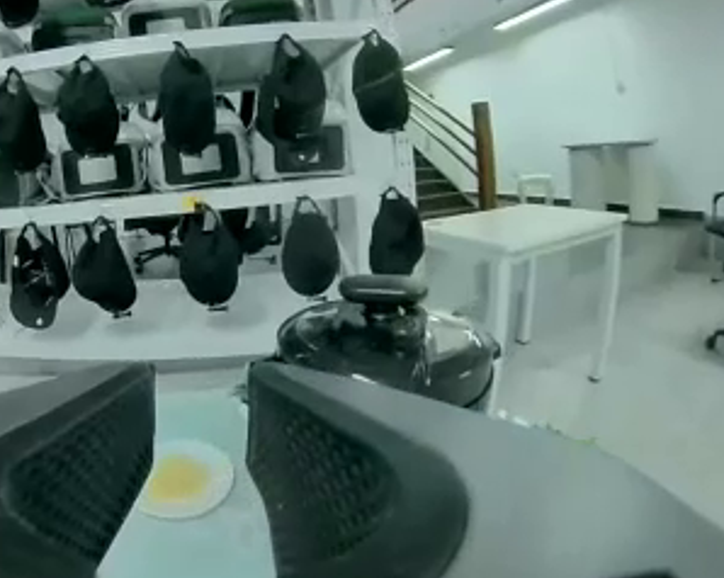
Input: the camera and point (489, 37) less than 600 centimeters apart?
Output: yes
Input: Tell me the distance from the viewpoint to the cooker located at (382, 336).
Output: The cooker located at (382, 336) sits about 43.0 centimeters away.
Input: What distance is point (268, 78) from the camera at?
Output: Looks like 76.7 centimeters.
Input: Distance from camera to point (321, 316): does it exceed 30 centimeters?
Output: yes
